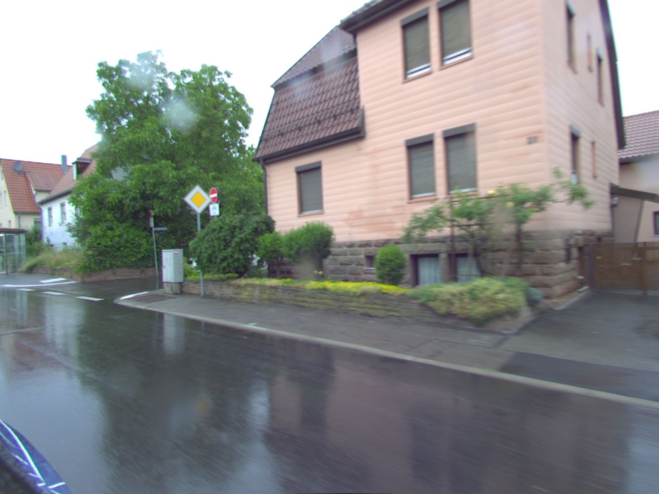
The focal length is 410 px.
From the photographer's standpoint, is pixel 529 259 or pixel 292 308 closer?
pixel 529 259

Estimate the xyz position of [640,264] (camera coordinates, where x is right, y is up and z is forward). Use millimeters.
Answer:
(6902, -365, 8792)

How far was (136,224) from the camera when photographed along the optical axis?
20.5 meters

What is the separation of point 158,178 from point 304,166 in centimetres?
1051

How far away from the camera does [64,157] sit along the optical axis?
41.9 m

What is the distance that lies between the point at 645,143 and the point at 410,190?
1296cm

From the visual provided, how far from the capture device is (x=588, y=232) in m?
9.33

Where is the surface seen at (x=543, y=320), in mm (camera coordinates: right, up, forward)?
(3664, -1220, 6880)

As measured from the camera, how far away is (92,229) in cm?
1939

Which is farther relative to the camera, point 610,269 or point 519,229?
point 610,269

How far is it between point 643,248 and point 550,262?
311 cm

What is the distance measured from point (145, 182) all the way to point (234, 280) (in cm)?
1010

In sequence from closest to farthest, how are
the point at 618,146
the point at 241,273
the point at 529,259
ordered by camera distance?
the point at 529,259
the point at 241,273
the point at 618,146

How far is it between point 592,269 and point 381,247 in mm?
5004

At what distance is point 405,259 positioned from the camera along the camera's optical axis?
8689 mm

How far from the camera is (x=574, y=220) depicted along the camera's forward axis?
28.2 feet

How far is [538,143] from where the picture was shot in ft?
25.1

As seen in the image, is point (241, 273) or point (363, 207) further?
point (241, 273)

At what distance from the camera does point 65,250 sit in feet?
79.0

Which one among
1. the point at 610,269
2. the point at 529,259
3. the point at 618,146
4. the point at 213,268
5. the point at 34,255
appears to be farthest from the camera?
the point at 34,255

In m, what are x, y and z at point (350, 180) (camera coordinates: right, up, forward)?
(0.57, 1.74, 10.94)

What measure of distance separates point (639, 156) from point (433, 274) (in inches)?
472

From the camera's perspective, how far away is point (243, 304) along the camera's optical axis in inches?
407
